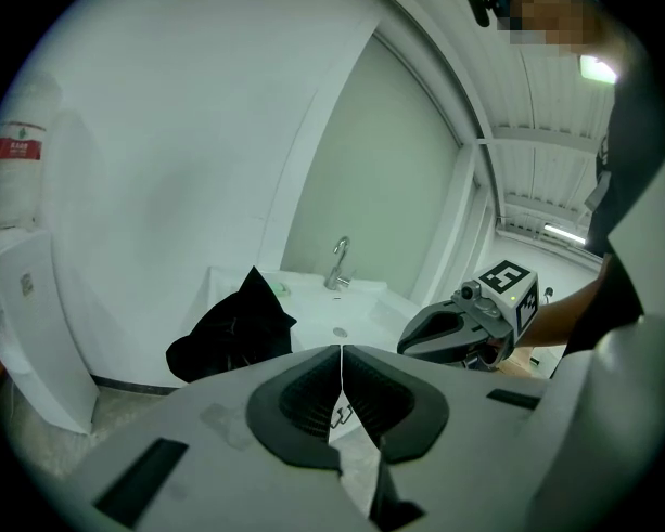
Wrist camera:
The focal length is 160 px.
> Compare the depth of the surface at (408, 202) and the surface at (199, 180); which is closer to the camera?
Comparing the surface at (408, 202) with the surface at (199, 180), the nearer to the camera is the surface at (199, 180).
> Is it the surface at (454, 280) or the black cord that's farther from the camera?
I can't tell, because I don't see any black cord.
> The dark bag — depth? A rough figure will do.
From where the picture was taken, the dark bag is about 9 in away.
> Could you figure out which of the surface at (359, 166) and the surface at (449, 310) is farther away?
Of the surface at (359, 166) and the surface at (449, 310), the camera is farther from the surface at (359, 166).
